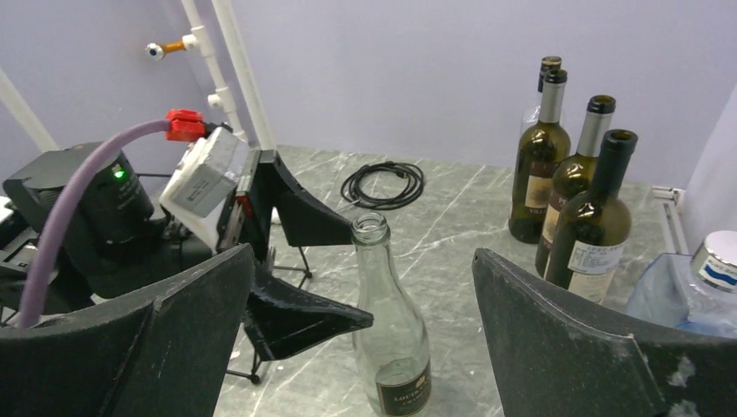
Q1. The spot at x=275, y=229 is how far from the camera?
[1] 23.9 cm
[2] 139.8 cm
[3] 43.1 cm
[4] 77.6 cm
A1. [4]

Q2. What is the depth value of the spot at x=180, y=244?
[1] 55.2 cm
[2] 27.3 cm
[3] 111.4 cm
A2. [2]

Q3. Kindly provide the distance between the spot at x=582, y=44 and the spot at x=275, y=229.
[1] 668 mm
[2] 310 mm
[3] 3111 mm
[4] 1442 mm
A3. [1]

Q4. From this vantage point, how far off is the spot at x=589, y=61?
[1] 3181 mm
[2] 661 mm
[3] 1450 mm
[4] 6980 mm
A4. [2]

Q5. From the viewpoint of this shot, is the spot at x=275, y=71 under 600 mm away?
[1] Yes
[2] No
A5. [2]

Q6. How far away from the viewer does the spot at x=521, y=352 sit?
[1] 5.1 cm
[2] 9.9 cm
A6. [2]

